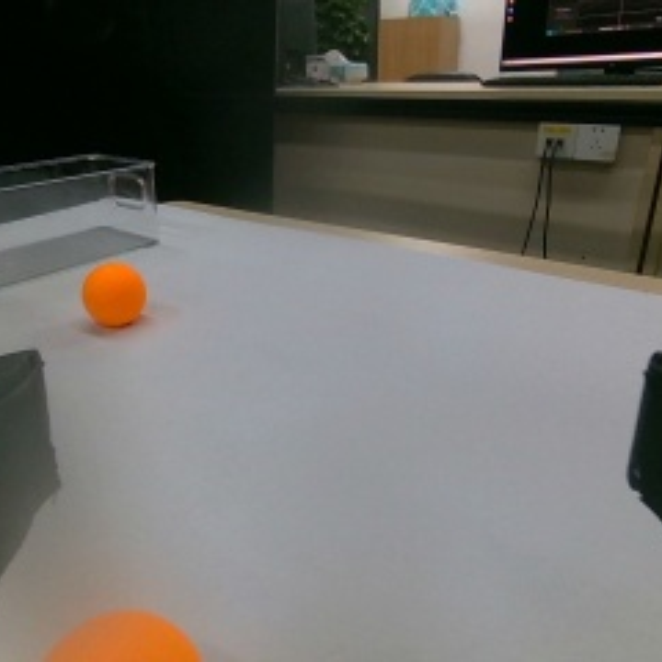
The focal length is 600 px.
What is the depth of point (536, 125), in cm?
142.3
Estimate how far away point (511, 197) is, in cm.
151.5
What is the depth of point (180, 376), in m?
0.314
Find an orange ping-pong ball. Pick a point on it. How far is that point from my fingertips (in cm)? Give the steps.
Where the fingertips would meet: pixel (330, 365), depth ≈ 11.2 cm
Orange ping-pong ball: pixel (119, 635), depth ≈ 13.3 cm
Forward = object depth − fingertip depth = 13.3 − 11.2 = 2.1 cm
Right of the fingertips ≈ -4.5 cm
Down from the fingertips ≈ 6.1 cm
Distance = √(forward² + right² + down²) = √(2.1² + (-4.5)² + 6.1²) = 7.9 cm
